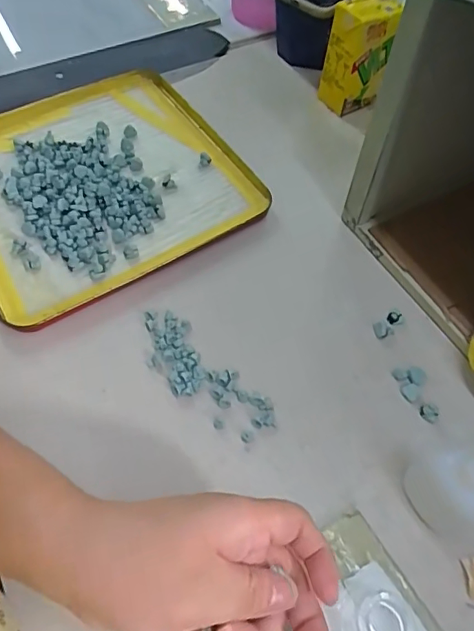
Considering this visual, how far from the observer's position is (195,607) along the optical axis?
0.231 meters

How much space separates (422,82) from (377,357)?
0.196 metres

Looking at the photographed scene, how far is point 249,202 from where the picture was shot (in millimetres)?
452

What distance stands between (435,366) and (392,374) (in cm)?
3.1

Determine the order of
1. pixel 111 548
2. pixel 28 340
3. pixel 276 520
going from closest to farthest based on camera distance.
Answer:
1. pixel 111 548
2. pixel 276 520
3. pixel 28 340

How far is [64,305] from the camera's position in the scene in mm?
384

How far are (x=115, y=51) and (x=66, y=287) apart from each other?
0.341 metres

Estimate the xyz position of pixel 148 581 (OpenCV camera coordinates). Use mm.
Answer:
(-37, 109, 229)

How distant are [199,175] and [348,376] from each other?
228 mm

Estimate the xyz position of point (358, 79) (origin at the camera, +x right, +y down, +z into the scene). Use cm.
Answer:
(12.3, -24.0, 50.0)

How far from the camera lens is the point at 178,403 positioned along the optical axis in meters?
0.363

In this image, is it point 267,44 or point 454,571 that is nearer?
point 454,571

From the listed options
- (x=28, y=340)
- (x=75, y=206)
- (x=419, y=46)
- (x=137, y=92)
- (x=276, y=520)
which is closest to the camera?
(x=276, y=520)

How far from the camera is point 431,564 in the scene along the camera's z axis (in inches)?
12.60

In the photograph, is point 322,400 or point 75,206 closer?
point 322,400

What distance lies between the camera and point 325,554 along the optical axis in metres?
0.267

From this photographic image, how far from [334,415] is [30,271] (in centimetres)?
26.2

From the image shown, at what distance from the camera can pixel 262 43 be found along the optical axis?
608 millimetres

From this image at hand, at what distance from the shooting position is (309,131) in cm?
52.4

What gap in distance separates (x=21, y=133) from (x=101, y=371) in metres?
0.268

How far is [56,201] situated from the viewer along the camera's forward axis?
434 millimetres

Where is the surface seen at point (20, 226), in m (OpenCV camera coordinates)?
(-0.183, -0.077, 0.431)
